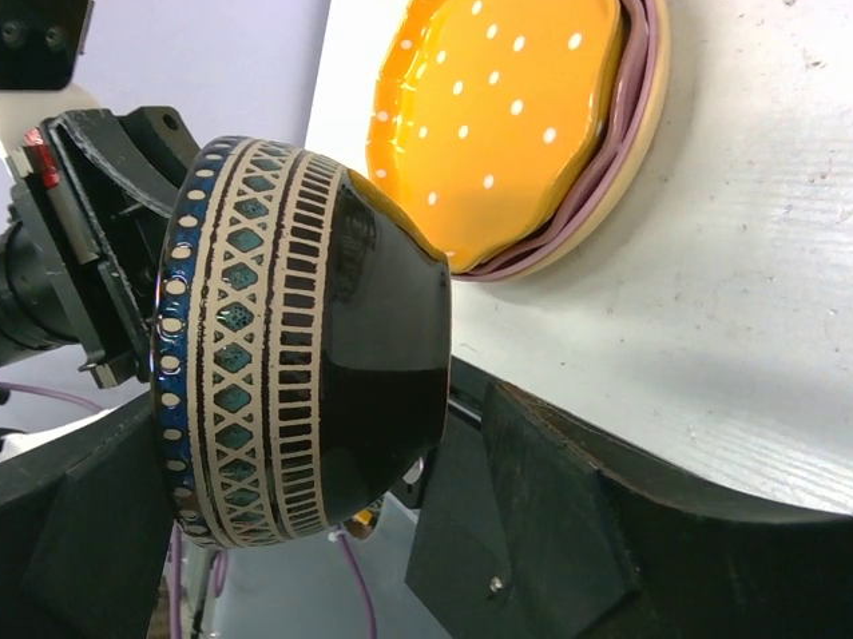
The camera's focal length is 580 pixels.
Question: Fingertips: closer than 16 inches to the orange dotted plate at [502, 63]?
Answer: Yes

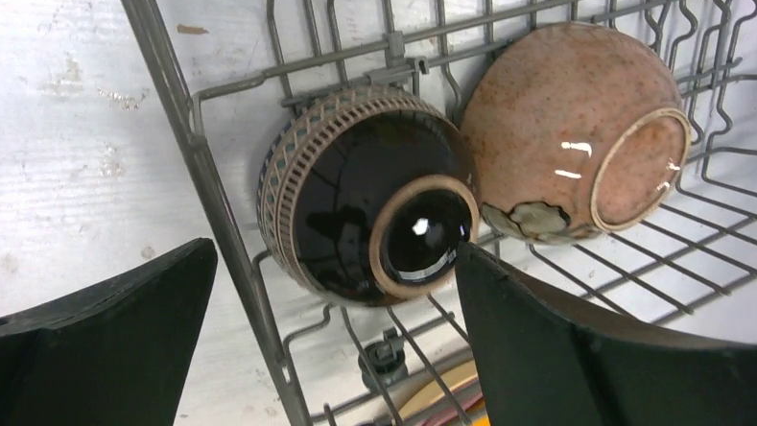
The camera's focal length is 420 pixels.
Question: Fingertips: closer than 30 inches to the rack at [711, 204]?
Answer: Yes

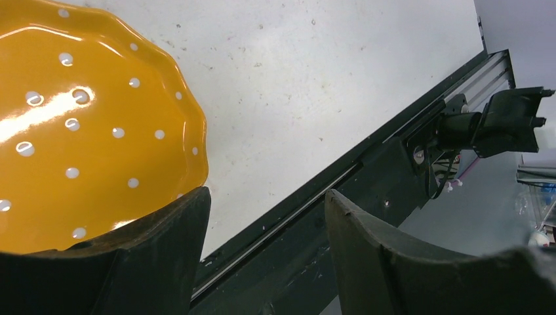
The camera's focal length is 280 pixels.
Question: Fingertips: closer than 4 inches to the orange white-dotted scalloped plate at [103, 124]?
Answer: No

